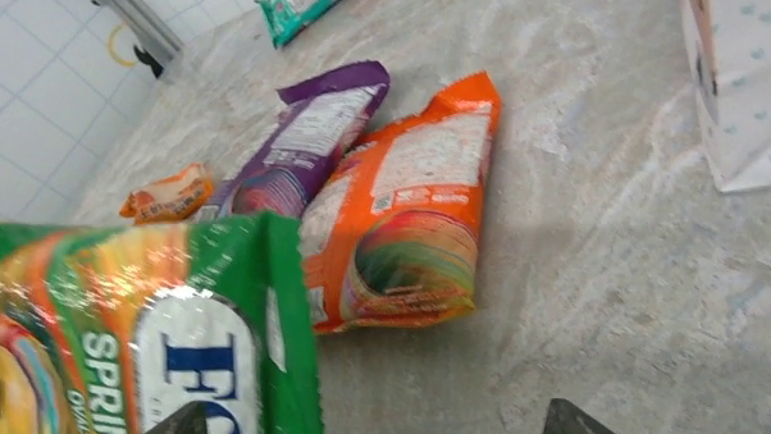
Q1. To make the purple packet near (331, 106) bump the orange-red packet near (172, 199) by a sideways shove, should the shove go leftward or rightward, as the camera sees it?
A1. leftward

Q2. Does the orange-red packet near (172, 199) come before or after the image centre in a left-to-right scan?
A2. before

